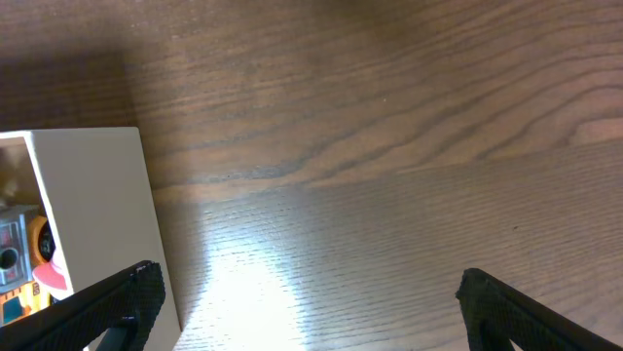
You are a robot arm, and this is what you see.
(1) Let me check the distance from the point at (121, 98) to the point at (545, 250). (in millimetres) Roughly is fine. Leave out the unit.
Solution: 378
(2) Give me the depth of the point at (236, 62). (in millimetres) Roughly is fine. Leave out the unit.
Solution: 246
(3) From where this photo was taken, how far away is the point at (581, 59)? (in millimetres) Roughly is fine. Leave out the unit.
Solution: 250
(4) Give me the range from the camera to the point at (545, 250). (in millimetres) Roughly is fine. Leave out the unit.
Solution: 273
